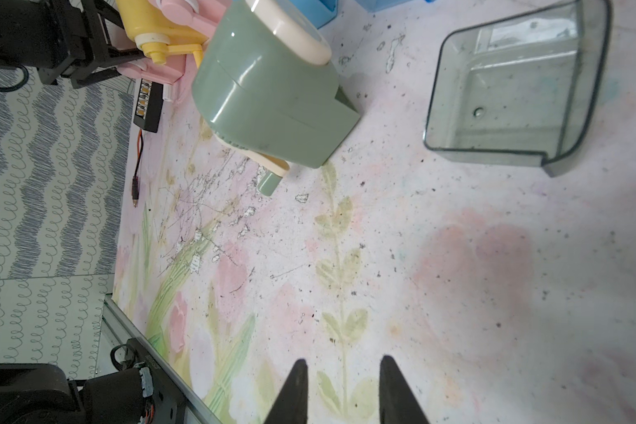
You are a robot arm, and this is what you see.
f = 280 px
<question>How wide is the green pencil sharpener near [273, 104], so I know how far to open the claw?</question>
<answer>I'd say 2.9 in.</answer>
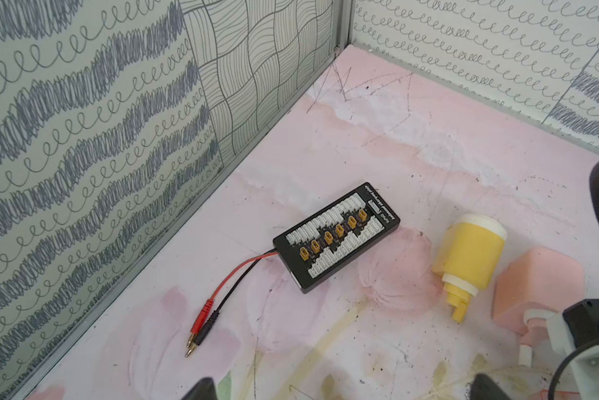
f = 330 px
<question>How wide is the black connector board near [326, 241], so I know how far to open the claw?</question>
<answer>I'd say 2.7 in.</answer>
